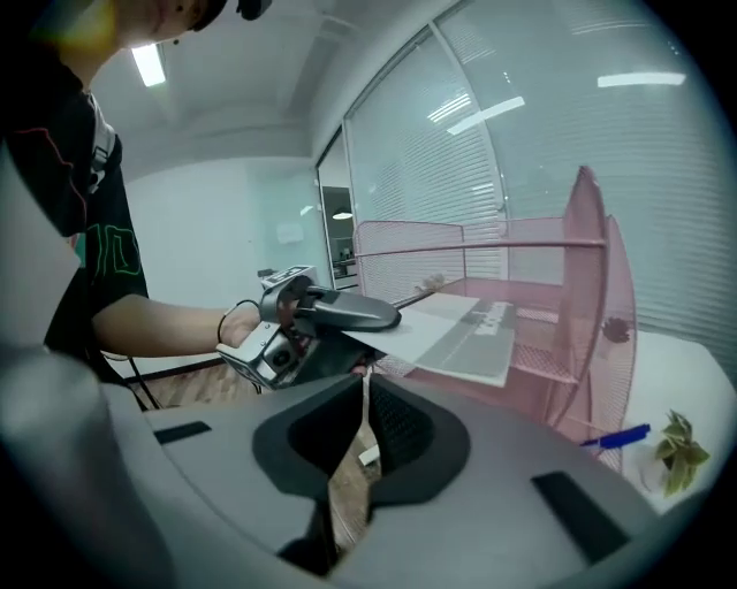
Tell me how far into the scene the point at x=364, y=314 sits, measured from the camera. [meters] Looking through the camera, the point at x=364, y=314 is about 0.137 meters away.
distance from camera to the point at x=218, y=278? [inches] The distance from the camera to the point at x=218, y=278 is 60.5 inches.
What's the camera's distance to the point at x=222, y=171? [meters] The camera sees the point at x=222, y=171 at a depth of 1.385 meters.
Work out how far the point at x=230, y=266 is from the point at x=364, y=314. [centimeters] The 3D distance between the point at x=230, y=266 and the point at x=364, y=314 comes to 208.6 centimeters.
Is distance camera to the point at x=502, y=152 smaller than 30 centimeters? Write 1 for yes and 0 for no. 0
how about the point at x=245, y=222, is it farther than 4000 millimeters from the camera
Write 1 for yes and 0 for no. 0
